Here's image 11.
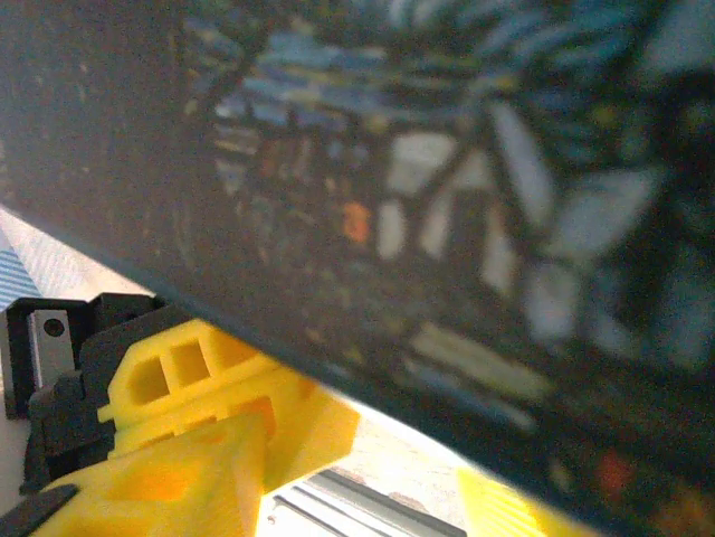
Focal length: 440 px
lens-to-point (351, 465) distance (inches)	10.2
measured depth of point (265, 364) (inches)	4.0
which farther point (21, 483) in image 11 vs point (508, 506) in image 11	point (21, 483) in image 11
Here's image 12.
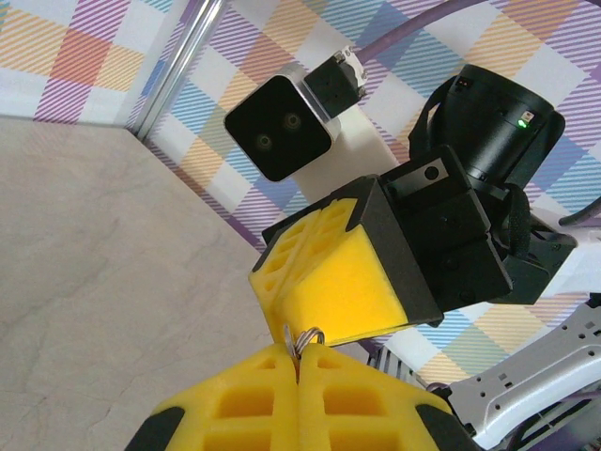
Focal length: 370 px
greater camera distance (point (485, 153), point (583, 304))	point (583, 304)
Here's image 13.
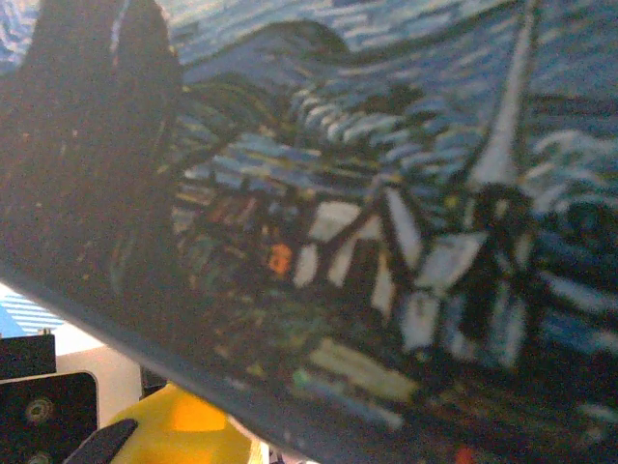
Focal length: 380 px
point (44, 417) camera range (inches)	5.3
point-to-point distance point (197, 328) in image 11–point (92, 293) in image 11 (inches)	15.1
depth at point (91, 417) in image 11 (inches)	4.3
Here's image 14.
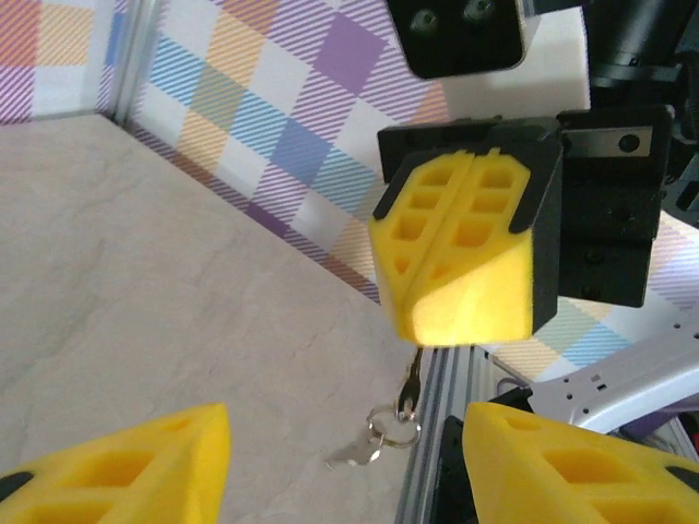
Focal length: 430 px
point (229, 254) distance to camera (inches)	24.8
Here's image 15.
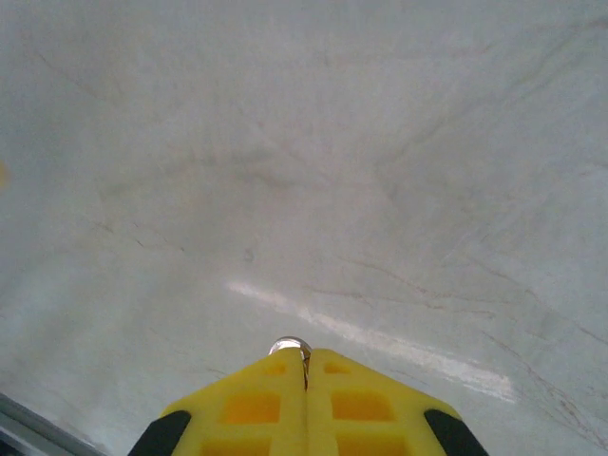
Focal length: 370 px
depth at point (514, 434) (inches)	6.0
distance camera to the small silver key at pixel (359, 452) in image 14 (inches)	18.5
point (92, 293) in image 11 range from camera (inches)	16.7
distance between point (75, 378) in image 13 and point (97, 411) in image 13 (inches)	0.6
